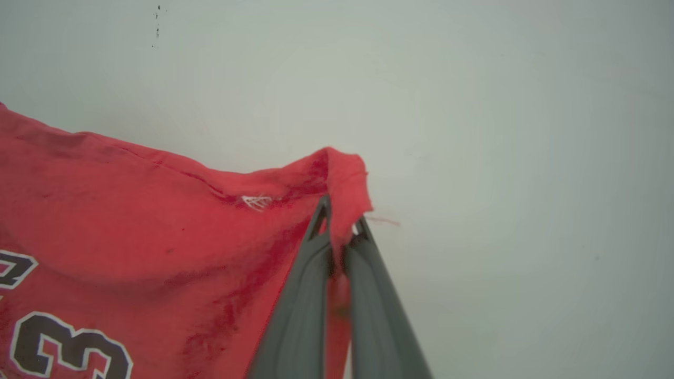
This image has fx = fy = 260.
The spot at pixel (x=465, y=63) appears at a camera distance of 0.254 m.
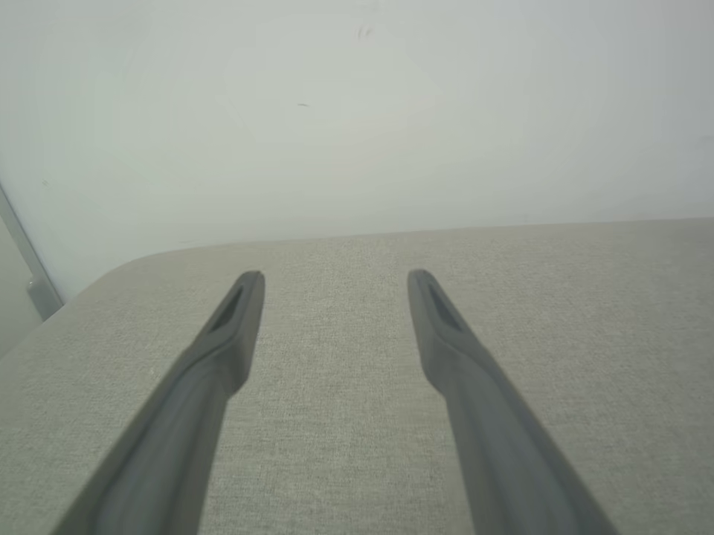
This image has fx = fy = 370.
The spot at pixel (x=207, y=140) appears at a camera distance of 0.610 m.
